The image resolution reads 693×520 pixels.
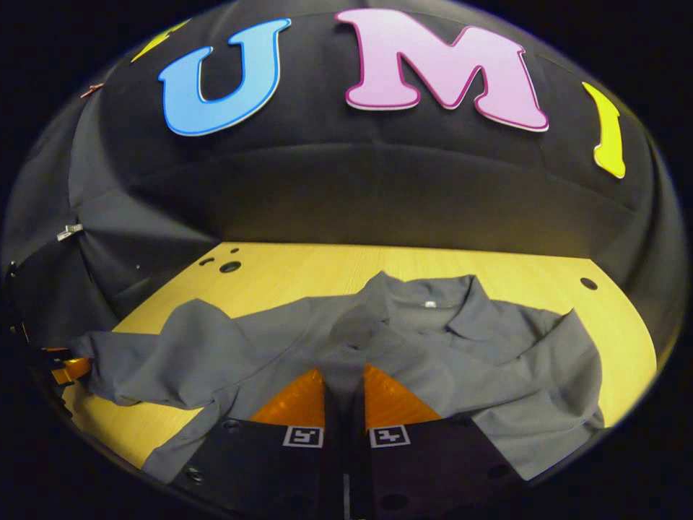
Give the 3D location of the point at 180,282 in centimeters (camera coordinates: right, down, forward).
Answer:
(-40.2, 6.0, 45.1)

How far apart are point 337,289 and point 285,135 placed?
12.82 inches

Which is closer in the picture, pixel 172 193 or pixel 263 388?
pixel 263 388

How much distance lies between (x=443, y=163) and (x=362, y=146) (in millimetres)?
145

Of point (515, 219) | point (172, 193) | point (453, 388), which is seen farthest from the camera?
point (172, 193)

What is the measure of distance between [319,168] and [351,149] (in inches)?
2.89

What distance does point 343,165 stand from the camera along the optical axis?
0.39m

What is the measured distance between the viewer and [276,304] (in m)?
0.36

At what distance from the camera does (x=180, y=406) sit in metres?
0.16

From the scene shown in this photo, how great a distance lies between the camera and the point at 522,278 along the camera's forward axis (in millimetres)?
371

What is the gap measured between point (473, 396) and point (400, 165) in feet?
1.32

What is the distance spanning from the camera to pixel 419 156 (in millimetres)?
350

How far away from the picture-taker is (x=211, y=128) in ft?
1.05

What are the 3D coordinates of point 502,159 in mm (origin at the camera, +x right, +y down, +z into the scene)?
(286, -210, 311)

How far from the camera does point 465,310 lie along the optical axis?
0.29m

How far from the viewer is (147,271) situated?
0.47 m

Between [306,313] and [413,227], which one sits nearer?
[306,313]

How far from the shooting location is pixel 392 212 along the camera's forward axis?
44.7 cm

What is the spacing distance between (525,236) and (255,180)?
61.4 centimetres

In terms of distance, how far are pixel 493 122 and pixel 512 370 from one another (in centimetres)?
42.5

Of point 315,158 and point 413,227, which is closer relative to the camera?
point 315,158

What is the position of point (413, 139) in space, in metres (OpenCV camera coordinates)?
(0.115, -0.231, 0.328)

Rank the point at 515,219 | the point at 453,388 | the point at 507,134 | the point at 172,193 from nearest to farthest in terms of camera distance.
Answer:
the point at 453,388 < the point at 507,134 < the point at 515,219 < the point at 172,193
